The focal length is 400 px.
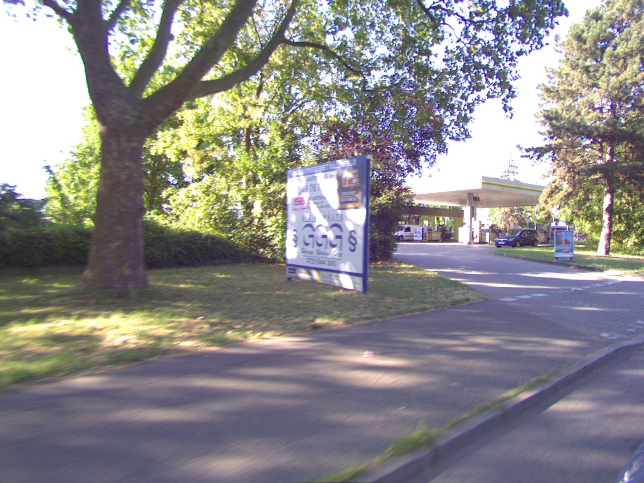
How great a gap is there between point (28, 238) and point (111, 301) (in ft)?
23.9

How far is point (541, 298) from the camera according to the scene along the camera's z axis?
352 inches

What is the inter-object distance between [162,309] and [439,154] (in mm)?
15358

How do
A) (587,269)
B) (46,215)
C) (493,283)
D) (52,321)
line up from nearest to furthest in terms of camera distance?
(52,321), (493,283), (46,215), (587,269)

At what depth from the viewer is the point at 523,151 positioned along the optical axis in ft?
76.6

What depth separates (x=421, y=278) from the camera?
11019 millimetres

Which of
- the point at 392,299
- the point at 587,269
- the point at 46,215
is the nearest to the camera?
the point at 392,299

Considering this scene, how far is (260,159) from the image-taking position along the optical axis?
17.8 metres

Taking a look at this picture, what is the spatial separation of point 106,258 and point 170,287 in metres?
1.74

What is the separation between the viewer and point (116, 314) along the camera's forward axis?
6.48 meters

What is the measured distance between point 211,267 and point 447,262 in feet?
31.6

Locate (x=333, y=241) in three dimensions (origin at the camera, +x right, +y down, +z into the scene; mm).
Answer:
(277, -4, 9290)

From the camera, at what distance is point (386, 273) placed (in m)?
12.1

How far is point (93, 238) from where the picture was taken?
25.3 feet

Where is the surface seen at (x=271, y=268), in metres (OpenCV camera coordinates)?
(-1.72, 0.89, 13.88)

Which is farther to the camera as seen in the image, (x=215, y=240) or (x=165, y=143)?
(x=165, y=143)

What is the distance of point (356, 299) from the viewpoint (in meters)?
7.91

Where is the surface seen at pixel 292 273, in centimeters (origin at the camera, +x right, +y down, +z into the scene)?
(-78, 81, 1070)

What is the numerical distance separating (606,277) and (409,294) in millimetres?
8843

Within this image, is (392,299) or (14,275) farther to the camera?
(14,275)

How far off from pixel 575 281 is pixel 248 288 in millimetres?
9902

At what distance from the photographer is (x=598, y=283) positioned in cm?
1159

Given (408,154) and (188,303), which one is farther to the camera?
(408,154)
